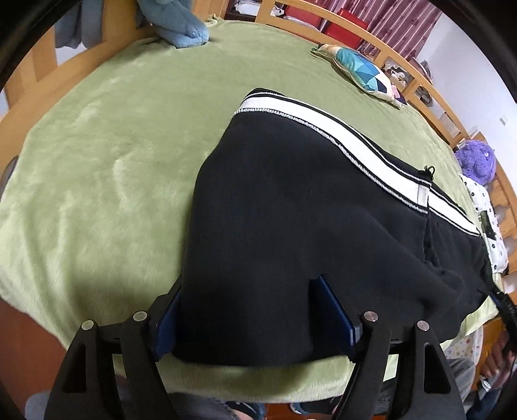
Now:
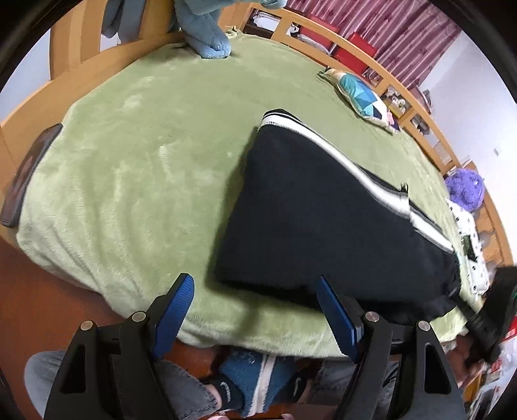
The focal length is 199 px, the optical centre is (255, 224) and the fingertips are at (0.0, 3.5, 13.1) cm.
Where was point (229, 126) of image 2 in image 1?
[205, 120]
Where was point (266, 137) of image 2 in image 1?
[243, 124]
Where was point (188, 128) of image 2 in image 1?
[152, 130]
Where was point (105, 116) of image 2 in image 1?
[56, 136]
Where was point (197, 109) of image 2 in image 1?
[165, 105]
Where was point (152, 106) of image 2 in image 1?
[111, 112]
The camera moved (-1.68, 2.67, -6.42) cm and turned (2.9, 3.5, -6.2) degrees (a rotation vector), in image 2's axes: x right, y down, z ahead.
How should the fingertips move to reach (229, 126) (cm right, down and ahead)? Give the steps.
In image 1: (205, 120)
Lens distortion: large, but it mostly cancels out here
With the camera's turn undone = (205, 120) rotated by (-2.9, -3.5, 6.2) degrees = (204, 126)
Disparity in x = 204 - 229 = -25 px
Pixels from centre = 204 - 255 = -51 px
Depth = (focal length * move right - pixels from centre * move ahead) / disparity = (199 * (-1.68) - (-51) * (-6.42)) / (-25) = (-334.32 - 327.42) / (-25) = -661.74 / (-25) = 26.5 cm
Right of the camera: about -3.8 cm
Down from the camera: about -14.4 cm
Offset = (right, down, depth) - fingertips = (-3.8, -14.4, 26.5) - (0.0, 3.5, 13.1) = (-3.8, -17.9, 13.4) cm
Would closing now pinch that exact spot? no
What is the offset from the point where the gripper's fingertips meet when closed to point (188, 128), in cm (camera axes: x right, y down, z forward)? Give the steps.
In image 1: (152, 130)
Lens distortion: too large to triangulate
Depth by eye: about 22.4 cm
Right of the camera: about -8.6 cm
Down from the camera: about -12.3 cm
Offset = (right, down, depth) - fingertips = (-8.6, -12.3, 22.4) - (0.0, 3.5, 13.1) = (-8.6, -15.8, 9.3) cm
Would closing now pinch that exact spot? no
